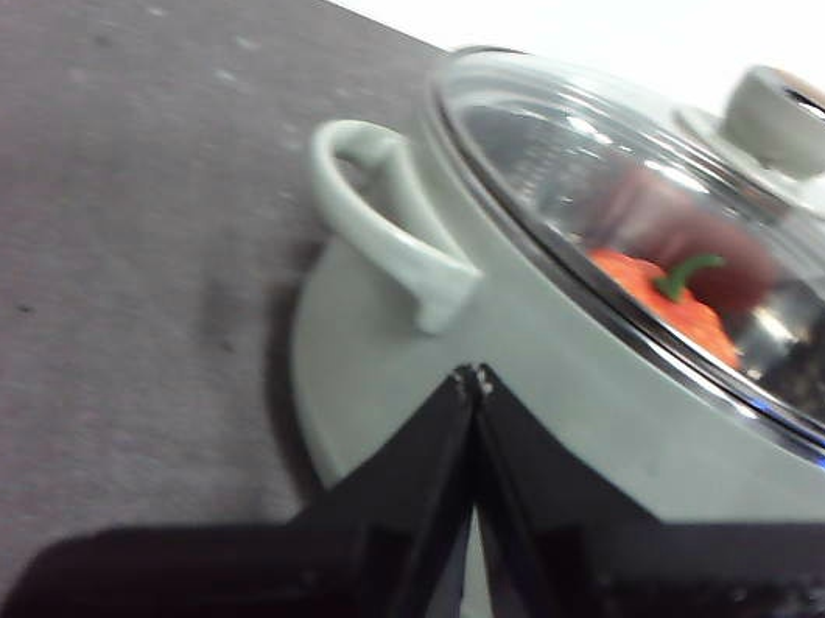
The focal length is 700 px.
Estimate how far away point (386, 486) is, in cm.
8.7
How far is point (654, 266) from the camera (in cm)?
30.6
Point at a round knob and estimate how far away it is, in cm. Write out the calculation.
Position in the image: (783, 120)
Endpoints: (762, 165), (814, 87)
Span in the image = sqrt((814 - 762)^2 + (165 - 87)^2) = 94 px
Physical span: about 3.2 cm
Depth = focal length * physical span / span in the image = 700 * 3.2 / 94 = 23.8 cm
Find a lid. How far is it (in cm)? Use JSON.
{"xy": [701, 245], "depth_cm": 31.6}
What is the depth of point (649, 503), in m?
0.183
